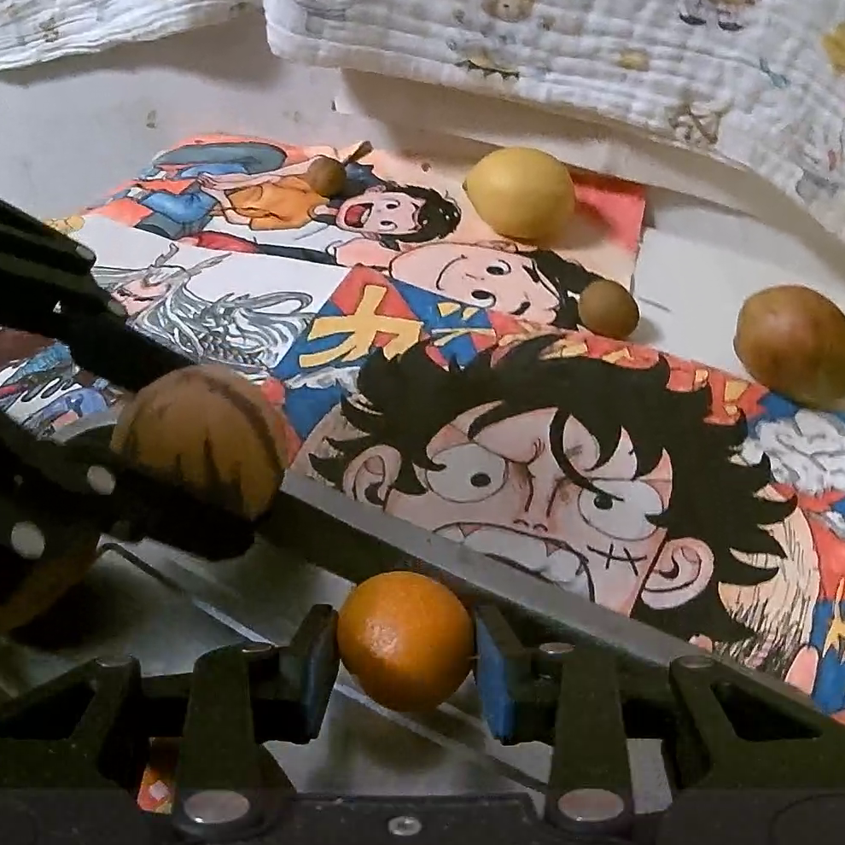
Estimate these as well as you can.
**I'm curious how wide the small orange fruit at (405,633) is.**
2.9cm.

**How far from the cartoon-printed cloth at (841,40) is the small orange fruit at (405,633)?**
36.1cm.

